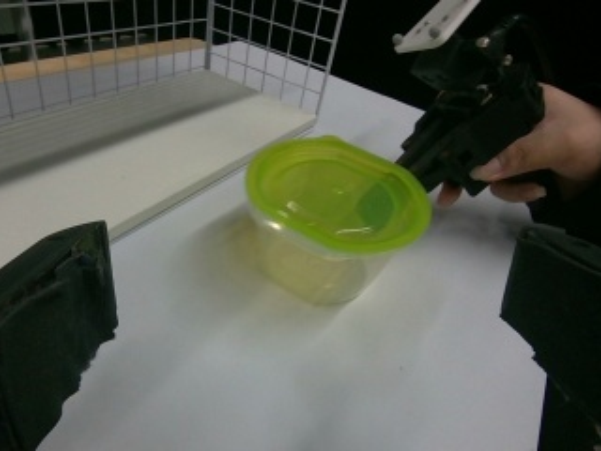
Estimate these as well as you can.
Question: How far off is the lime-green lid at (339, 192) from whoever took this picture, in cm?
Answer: 26 cm

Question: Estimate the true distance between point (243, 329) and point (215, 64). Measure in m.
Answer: 0.43 m

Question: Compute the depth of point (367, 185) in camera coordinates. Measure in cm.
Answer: 26 cm

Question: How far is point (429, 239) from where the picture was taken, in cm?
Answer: 32 cm

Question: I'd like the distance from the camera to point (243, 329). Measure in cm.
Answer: 22 cm

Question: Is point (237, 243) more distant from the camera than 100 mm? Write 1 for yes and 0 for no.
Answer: 1

